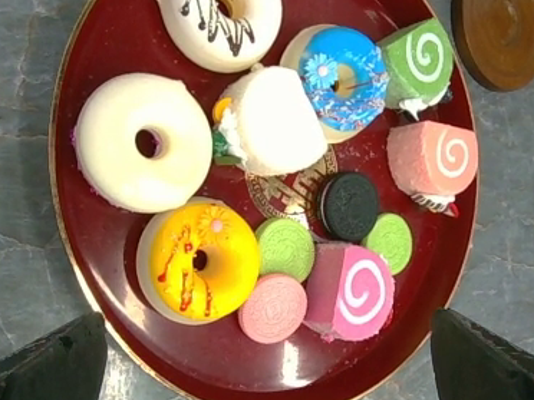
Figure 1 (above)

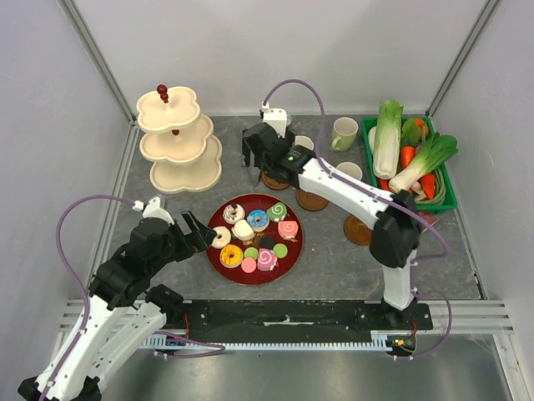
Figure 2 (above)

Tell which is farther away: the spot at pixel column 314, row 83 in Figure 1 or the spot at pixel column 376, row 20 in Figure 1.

The spot at pixel column 376, row 20 in Figure 1

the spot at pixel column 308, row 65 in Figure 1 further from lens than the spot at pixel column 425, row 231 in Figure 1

No

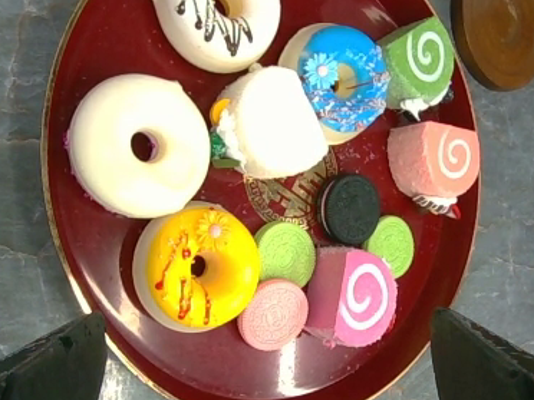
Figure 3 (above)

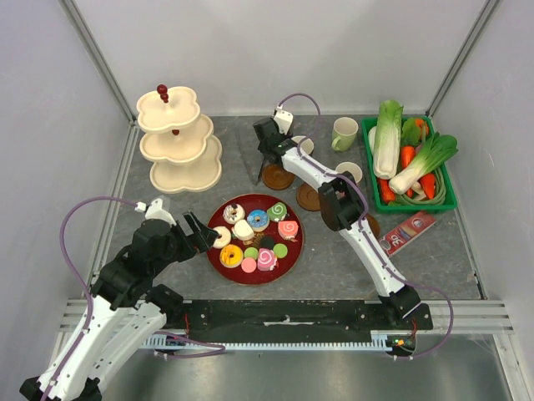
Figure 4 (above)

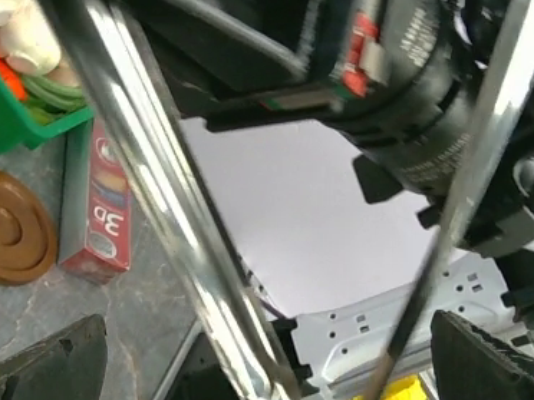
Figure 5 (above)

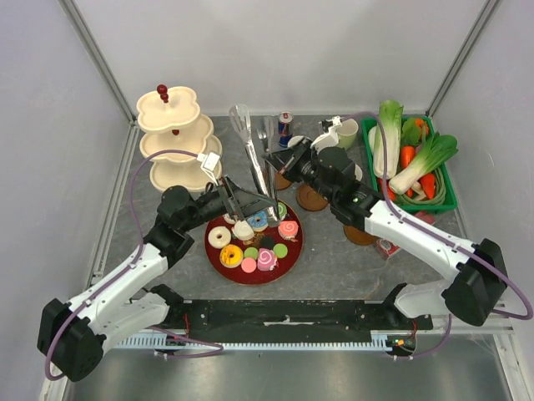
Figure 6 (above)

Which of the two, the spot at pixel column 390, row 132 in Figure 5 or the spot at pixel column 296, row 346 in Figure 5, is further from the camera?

The spot at pixel column 296, row 346 in Figure 5

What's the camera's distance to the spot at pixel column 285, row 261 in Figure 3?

Approx. 33.6 centimeters

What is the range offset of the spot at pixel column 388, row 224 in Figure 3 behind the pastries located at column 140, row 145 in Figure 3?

Approx. 9.1 centimeters

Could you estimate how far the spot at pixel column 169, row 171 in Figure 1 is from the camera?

Approx. 28.4 centimeters

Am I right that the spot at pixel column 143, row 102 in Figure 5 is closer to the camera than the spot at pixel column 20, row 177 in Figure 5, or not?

Yes

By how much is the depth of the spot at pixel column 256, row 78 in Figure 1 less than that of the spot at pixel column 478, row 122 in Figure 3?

14.4 centimeters

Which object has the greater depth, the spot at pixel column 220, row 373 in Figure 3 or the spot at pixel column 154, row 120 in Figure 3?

The spot at pixel column 220, row 373 in Figure 3

